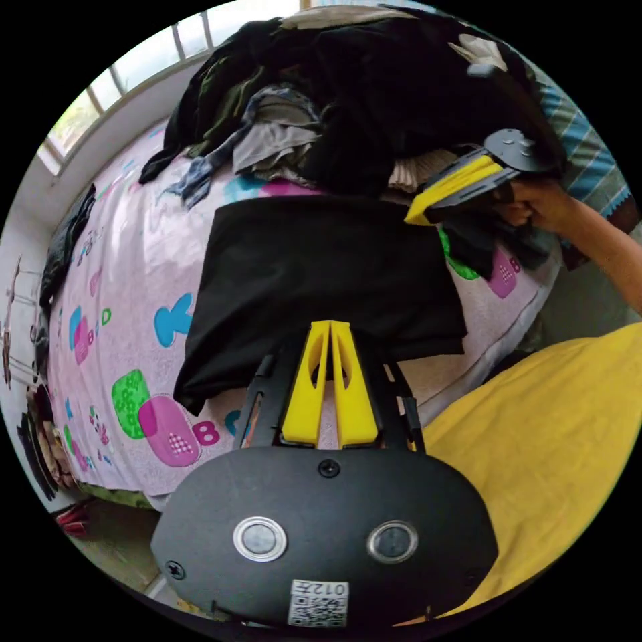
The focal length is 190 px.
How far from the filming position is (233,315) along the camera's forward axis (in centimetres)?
27.9

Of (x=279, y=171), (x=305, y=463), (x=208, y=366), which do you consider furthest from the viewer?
(x=279, y=171)

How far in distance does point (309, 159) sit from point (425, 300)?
15.87 inches

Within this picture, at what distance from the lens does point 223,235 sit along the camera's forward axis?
0.997ft

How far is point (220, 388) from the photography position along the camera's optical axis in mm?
262

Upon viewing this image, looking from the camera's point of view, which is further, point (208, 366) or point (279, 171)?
point (279, 171)

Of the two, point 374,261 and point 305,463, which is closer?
point 305,463

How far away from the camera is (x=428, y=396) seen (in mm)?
294

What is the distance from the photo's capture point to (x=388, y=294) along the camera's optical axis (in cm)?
27.0

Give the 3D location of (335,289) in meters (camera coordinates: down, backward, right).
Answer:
(-0.052, -0.274, 0.019)

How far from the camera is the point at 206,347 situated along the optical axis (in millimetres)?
267

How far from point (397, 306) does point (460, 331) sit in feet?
0.393

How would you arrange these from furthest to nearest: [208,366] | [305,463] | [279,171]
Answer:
[279,171] > [208,366] > [305,463]

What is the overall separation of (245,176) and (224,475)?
0.601 metres

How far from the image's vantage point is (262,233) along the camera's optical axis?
301 mm

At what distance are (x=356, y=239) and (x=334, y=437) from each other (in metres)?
0.323

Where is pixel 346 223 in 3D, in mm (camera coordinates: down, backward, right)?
(-175, -296, 41)

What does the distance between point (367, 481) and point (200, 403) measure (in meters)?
0.309

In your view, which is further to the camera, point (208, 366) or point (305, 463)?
point (208, 366)

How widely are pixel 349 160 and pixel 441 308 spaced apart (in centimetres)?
36.8

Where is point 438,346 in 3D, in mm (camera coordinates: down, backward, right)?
(32, -254, 176)

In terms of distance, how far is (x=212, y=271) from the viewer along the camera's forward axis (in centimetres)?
30.5

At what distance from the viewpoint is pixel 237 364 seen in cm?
26.3
